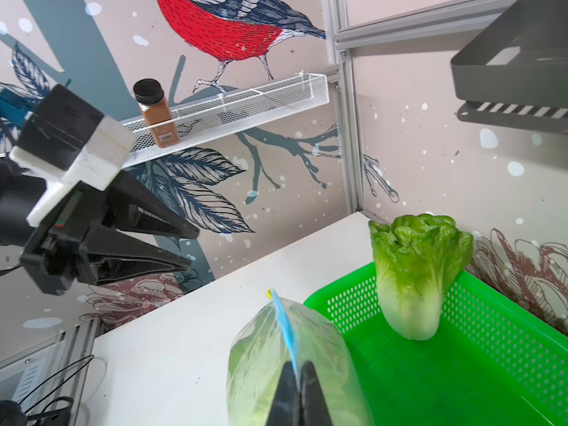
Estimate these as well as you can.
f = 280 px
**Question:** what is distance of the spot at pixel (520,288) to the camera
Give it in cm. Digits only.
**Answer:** 46.5

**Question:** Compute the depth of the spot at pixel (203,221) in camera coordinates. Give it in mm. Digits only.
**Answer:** 704

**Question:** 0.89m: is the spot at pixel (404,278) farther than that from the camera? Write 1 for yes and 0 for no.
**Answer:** 0

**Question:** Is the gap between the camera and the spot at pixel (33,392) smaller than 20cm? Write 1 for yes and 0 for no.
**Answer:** 0

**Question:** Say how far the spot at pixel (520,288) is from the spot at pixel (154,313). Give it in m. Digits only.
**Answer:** 0.740

